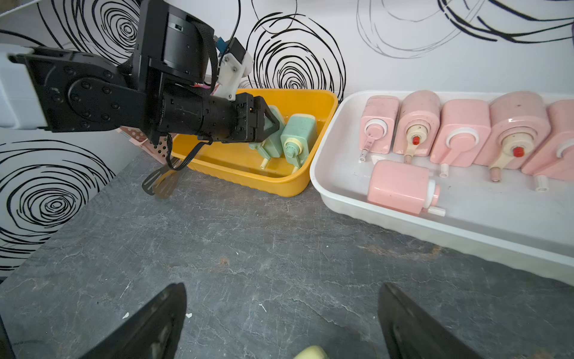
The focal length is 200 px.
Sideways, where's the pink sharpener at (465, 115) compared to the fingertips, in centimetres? 26.2 centimetres right.
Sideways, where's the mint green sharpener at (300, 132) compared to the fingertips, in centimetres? 3.1 centimetres right.
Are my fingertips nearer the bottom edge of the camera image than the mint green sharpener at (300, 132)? Yes.
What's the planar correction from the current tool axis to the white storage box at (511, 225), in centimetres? 29.9 centimetres right, 7.9 centimetres down.
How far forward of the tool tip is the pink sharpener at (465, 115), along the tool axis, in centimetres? 23.4 centimetres.
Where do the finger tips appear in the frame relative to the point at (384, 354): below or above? Above.
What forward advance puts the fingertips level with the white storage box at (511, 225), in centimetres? 14.8 centimetres.
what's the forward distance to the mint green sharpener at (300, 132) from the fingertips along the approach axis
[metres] 0.294 metres.
